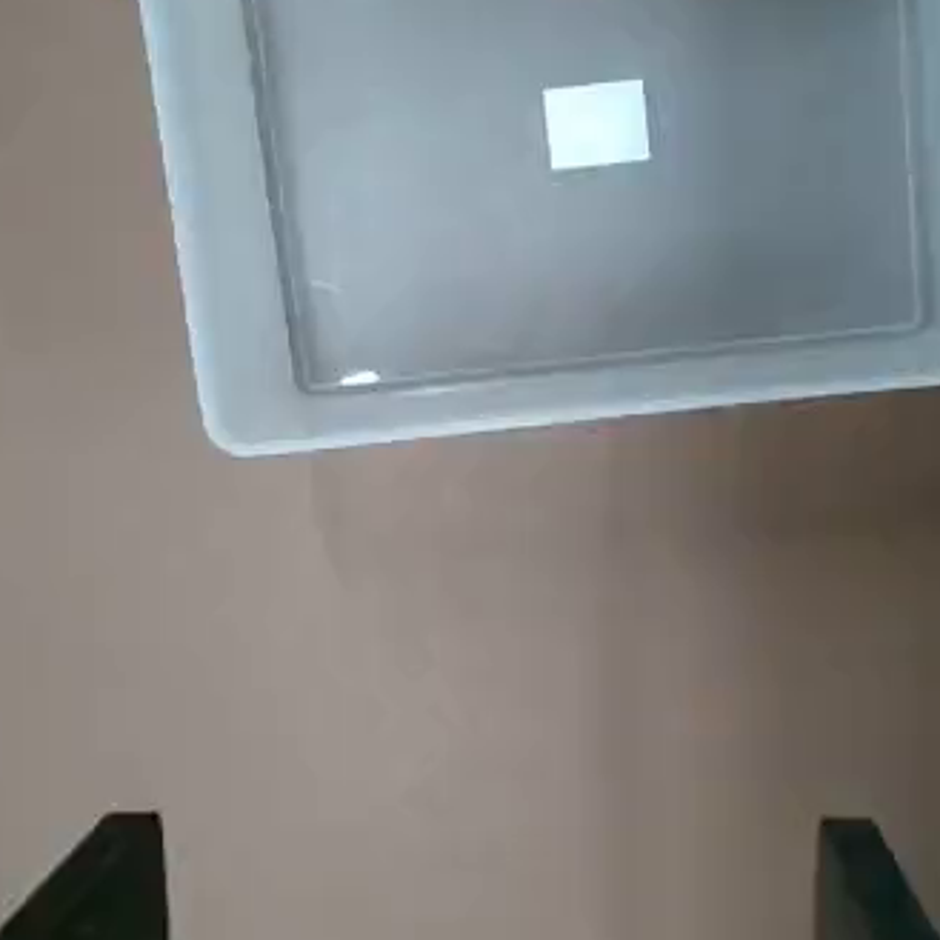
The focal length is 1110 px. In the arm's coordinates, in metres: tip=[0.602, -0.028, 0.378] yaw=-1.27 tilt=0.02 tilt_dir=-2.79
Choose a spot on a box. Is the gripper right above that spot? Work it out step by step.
Box: pixel (581, 115)
Going straight down, the gripper lands at: (551, 465)
Gap right in the image ~ 0.014 m
Gap up in the image ~ 0.162 m
Image right, in the arm's axes = (cos(yaw), sin(yaw)) = (cos(-1.27), sin(-1.27)) = (0.296, -0.955)
Image up, in the arm's axes = (-sin(yaw), cos(yaw)) = (0.955, 0.296)
Move = gap right * image right + gap up * image up = 0.014 * (0.296, -0.955) + 0.162 * (0.955, 0.296) = (0.159, 0.035) m
Target = tip + move = (0.602, -0.028) + (0.159, 0.035) = (0.761, 0.007) m
Length of the move = sqrt(0.159**2 + 0.035**2) = 0.163 m
Lined up (within 0.02 m)? 0.163 >= 0.02, so no
